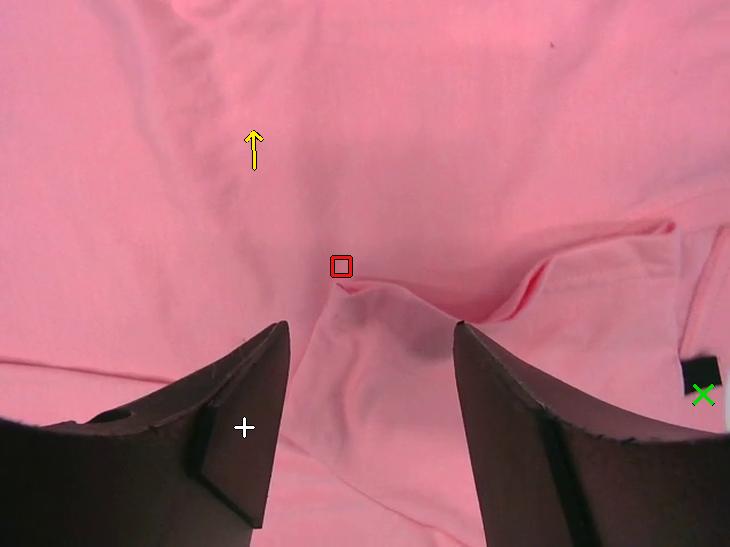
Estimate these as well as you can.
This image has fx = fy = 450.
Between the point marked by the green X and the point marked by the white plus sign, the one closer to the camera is the point marked by the white plus sign.
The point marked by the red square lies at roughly 196mm from the camera.
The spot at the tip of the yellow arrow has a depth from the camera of 188mm.
